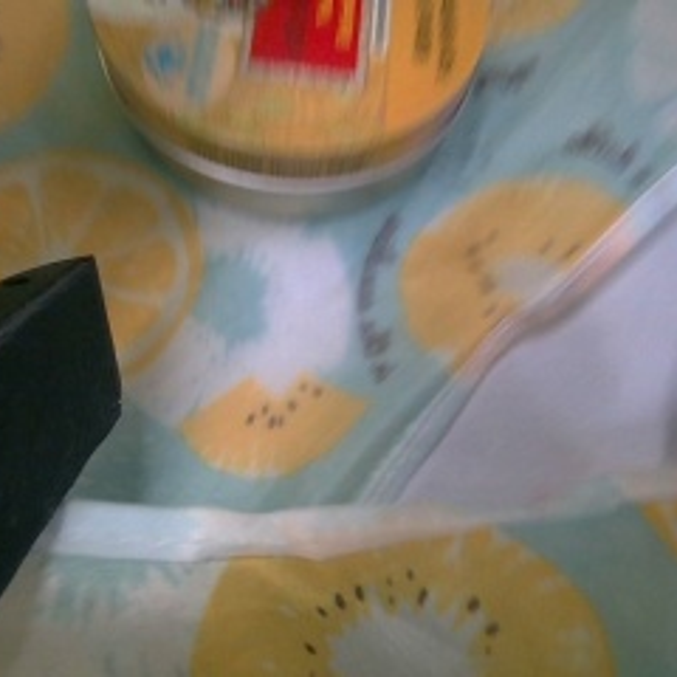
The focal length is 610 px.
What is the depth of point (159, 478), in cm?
9.8
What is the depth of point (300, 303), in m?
0.11
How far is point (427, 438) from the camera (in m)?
0.10
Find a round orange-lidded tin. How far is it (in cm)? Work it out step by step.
Pixel: (294, 97)
Edges: (128, 107), (458, 107)
Size in pixels = 458 - 128 = 330 px
Actual size ≈ 5.5 cm
Depth = focal length × actual size / size in pixels = 610 × 5.5 / 330 = 10.2 cm
